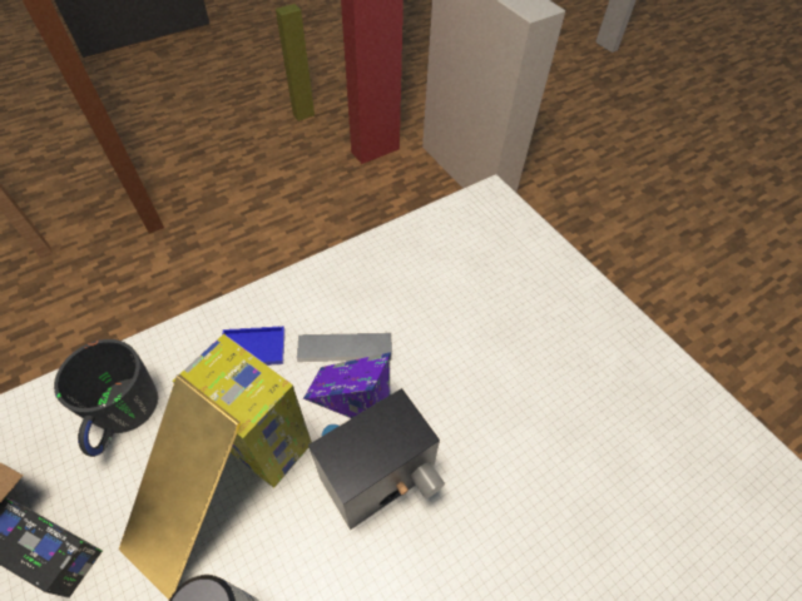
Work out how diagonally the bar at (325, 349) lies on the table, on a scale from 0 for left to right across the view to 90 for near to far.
2 deg
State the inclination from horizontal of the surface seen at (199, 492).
49 deg
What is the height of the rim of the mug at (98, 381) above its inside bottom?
7.5 cm
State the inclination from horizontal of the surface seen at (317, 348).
0 deg
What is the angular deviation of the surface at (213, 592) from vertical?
90 deg
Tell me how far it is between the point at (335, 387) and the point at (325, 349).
7.9 cm
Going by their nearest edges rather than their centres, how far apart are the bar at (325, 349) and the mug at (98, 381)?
16.4 cm
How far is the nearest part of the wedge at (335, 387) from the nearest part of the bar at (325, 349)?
0.7 cm
